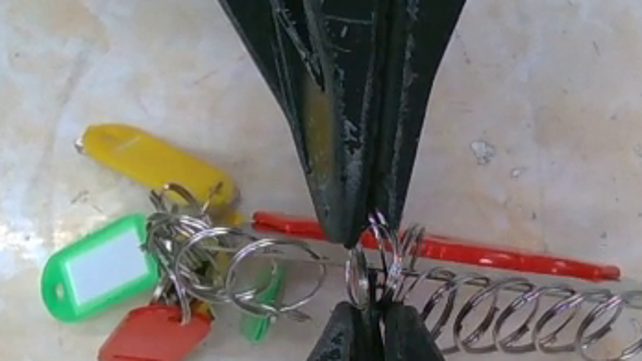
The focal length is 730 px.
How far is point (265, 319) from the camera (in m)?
0.23
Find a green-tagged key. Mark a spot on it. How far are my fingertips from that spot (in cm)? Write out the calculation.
Where the fingertips would meet: at (384, 319), depth ≈ 14.9 cm
Green-tagged key: at (104, 269), depth ≈ 21.0 cm
Ahead = object depth − fingertip depth = 21.0 − 14.9 = 6.1 cm
Right of the fingertips ≈ -8.3 cm
Down from the fingertips ≈ -0.6 cm
Straight-line distance = √(ahead² + right² + down²) = √(6.1² + (-8.3)² + (-0.6)²) = 10.3 cm
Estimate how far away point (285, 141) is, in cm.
24.0
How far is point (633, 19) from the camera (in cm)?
27.6
